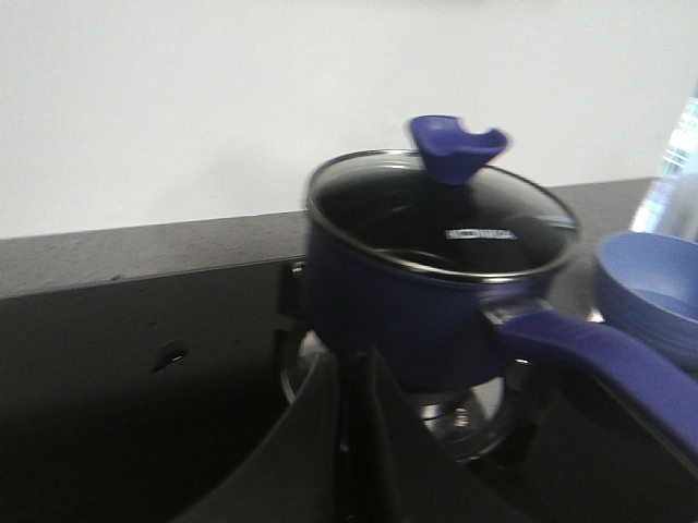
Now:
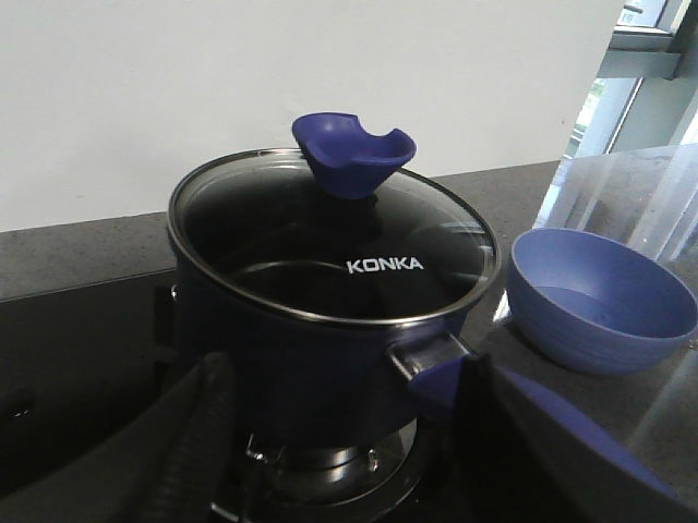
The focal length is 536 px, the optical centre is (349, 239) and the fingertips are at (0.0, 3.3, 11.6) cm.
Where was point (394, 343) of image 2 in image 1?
[486, 298]
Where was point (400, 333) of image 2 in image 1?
[492, 288]
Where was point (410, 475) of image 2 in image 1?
[494, 431]
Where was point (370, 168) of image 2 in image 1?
[470, 156]
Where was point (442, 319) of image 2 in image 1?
[527, 280]
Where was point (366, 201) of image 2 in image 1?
[466, 189]
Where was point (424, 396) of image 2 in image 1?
[512, 338]
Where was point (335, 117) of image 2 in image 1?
[442, 119]
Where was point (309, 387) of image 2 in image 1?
[413, 332]
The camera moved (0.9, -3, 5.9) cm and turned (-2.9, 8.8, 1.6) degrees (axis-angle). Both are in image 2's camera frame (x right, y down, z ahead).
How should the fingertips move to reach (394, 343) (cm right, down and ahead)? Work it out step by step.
Match in image 1: (486, 298)
Lens distortion: small
With the camera's turn undone = (486, 298) rotated by (2.9, -8.8, -1.6) degrees = (402, 267)
Parallax in y = 267 - 343 = -76 px
Pixels from centre = 267 - 239 = 28 px
Depth = (focal length * move down - pixels from centre * move ahead) / parallax = (536 * (-3) - 28 * 5.9) / (-76) = (-1608 - 165.2) / (-76) = -1773.2 / (-76) = 23.3 cm
Right of the camera = (x - centre x) * depth / focal length = (394 - 349) * 23.3 / 536 = 2.0 cm
Down from the camera = (y - centre y) * depth / focal length = (343 - 239) * 23.3 / 536 = 4.5 cm
Offset = (right, down, depth) - fingertips = (2.0, 4.5, 23.3) - (0.0, 3.3, 11.6) = (2.0, 1.2, 11.7) cm
Between the fingers? no
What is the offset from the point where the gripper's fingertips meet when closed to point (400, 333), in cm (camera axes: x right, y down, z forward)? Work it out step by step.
Match in image 1: (492, 288)
Lens distortion: small
With the camera's turn undone = (492, 288) rotated by (2.9, -8.8, -1.6) degrees = (407, 257)
Parallax in y = 257 - 333 = -76 px
Pixels from centre = 257 - 239 = 18 px
Depth = (focal length * move down - pixels from centre * move ahead) / parallax = (536 * (-3) - 18 * 5.9) / (-76) = (-1608 - 106.2) / (-76) = -1714.2 / (-76) = 22.6 cm
Right of the camera = (x - centre x) * depth / focal length = (400 - 349) * 22.6 / 536 = 2.2 cm
Down from the camera = (y - centre y) * depth / focal length = (333 - 239) * 22.6 / 536 = 4.0 cm
Offset = (right, down, depth) - fingertips = (2.2, 4.0, 22.6) - (0.0, 3.3, 11.6) = (2.2, 0.7, 11.0) cm
Between the fingers? no
